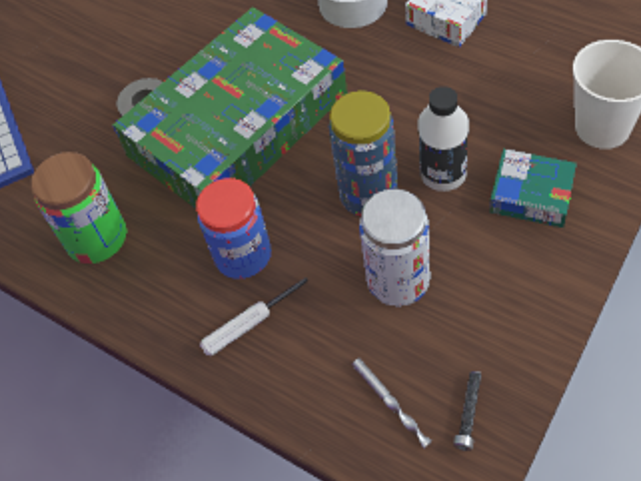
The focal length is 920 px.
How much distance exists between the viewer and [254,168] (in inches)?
42.14

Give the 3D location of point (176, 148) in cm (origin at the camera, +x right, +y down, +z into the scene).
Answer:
(-16.4, -10.6, 104.5)

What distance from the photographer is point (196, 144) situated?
1.044 m

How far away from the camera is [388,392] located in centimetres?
93.3

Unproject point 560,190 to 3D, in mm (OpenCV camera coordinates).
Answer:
(261, -56, 1005)

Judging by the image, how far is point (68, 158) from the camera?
3.198ft

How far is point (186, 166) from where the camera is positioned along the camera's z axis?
3.380 feet

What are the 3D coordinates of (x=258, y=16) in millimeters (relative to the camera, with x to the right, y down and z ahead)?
(-79, -283, 1138)

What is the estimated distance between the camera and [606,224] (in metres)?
1.011

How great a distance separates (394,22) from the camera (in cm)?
119.6

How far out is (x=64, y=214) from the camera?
0.962 m

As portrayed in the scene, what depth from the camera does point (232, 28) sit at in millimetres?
1132
